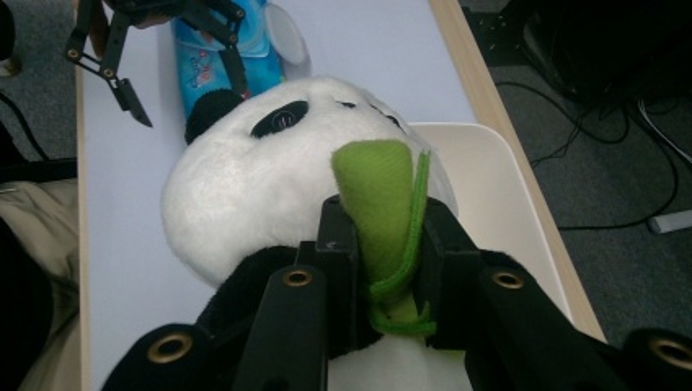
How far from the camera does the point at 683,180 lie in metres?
1.545

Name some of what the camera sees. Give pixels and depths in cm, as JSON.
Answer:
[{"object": "green leaf", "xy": [384, 202], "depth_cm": 8.6}]

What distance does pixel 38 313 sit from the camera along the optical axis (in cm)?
41.2

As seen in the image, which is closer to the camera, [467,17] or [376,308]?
[376,308]

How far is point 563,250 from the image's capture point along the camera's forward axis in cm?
49.6

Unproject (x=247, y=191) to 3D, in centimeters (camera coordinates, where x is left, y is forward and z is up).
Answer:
(3.2, 11.8, 0.2)

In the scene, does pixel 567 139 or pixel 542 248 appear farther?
pixel 567 139

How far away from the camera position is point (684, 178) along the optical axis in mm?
1553

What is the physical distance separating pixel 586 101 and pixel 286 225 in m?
1.808

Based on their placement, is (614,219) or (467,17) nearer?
(614,219)

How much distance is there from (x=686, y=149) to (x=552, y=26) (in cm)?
83.6

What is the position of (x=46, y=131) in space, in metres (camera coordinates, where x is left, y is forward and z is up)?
(0.910, 1.071, 0.201)

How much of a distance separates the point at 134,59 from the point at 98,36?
0.193 meters

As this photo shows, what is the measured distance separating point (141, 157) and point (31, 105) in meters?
1.035

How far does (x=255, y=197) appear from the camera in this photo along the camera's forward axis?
0.380 ft

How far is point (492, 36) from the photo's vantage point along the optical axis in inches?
61.98

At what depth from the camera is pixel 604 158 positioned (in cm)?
148.5

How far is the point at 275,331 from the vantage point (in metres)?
0.057
